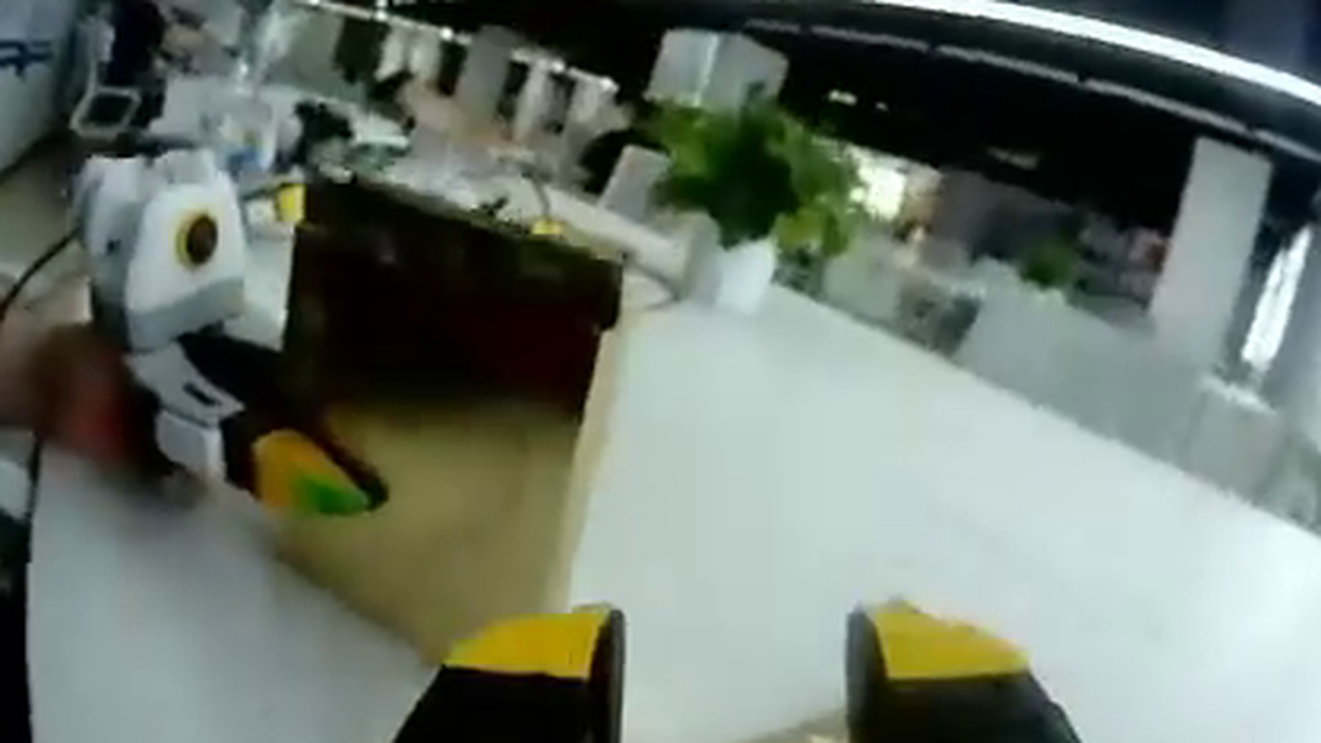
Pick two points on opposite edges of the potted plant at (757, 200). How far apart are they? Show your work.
Actual size ≈ 28.7 cm
Edge pixels: (747, 103), (767, 285)
Size in the image = √((767 − 747)² + (285 − 103)²) = 183 px
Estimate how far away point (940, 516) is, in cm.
51.1
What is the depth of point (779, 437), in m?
0.59
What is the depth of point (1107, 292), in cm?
495.6
